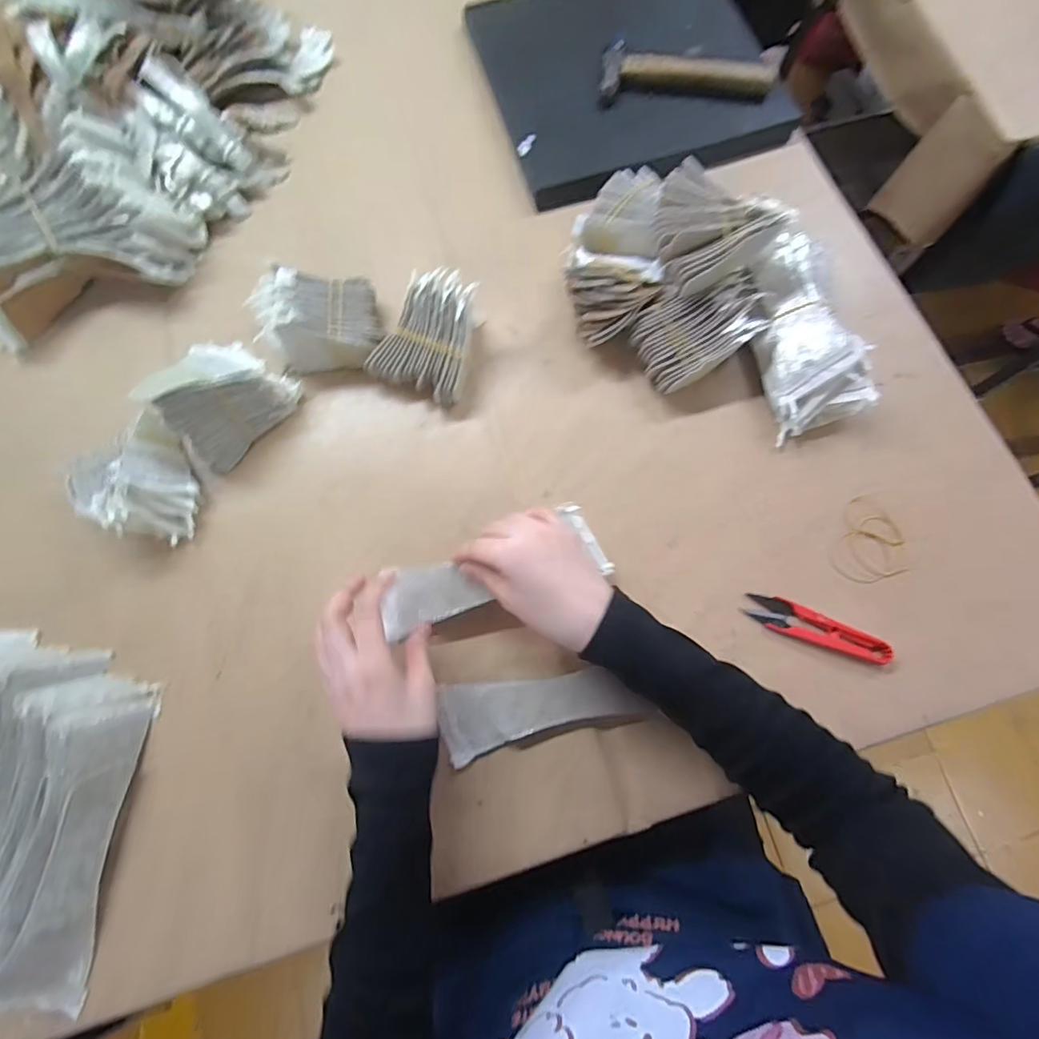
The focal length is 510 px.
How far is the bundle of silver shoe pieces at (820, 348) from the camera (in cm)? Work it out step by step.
Edge pixels: (780, 230), (833, 423)
Physical span ~ 18.8 cm
Apparent span = sqrt((833 - 780)**2 + (423 - 230)**2) = 200 px
Depth = focal length * physical span / apparent span = 510 * 18.8 / 200 = 47.9 cm
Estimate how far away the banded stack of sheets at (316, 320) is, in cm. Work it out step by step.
Edge pixels: (255, 318), (382, 318)
Physical span ~ 12.3 cm
Apparent span = 382 - 255 = 127 px
Depth = focal length * physical span / apparent span = 510 * 12.3 / 127 = 49.4 cm
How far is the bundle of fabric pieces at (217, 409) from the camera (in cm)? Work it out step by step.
Edge pixels: (149, 377), (238, 465)
Physical span ~ 11.3 cm
Apparent span = sqrt((238 - 149)**2 + (465 - 377)**2) = 125 px
Depth = focal length * physical span / apparent span = 510 * 11.3 / 125 = 46.1 cm
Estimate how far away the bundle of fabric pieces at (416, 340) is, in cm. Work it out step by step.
Edge pixels: (457, 270), (406, 387)
Physical span ~ 12.1 cm
Apparent span = sqrt((457 - 406)**2 + (387 - 270)**2) = 128 px
Depth = focal length * physical span / apparent span = 510 * 12.1 / 128 = 48.2 cm
